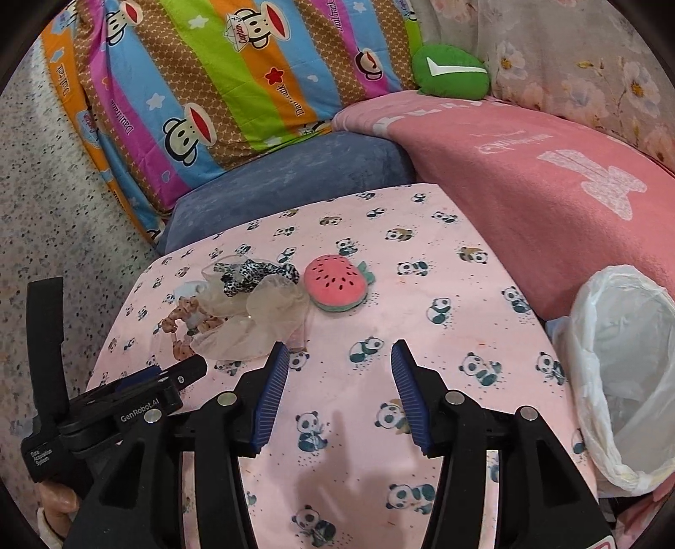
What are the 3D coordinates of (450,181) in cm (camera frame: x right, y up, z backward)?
(25.0, 23.1, -52.1)

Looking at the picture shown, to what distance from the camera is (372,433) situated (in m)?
0.18

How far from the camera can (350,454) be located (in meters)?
0.17

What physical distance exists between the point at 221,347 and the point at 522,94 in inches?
50.64

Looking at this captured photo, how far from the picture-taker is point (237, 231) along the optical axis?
47.2 cm

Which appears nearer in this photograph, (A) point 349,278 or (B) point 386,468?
(B) point 386,468

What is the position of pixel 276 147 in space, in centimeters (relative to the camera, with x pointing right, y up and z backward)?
(-24.2, 52.6, -88.9)

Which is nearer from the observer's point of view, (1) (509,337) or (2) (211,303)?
(1) (509,337)

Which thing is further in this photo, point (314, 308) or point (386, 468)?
point (314, 308)

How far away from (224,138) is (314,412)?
3.036 ft

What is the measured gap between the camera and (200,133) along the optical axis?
2.312 feet

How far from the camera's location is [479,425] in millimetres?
63

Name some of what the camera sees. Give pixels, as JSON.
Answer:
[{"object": "lined bin", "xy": [624, 375]}]

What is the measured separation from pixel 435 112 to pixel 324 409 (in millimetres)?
833

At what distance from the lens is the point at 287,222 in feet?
1.43

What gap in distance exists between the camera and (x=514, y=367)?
6.99 inches

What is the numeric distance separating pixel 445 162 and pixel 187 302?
1.827 ft

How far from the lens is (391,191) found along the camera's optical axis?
43.4 cm
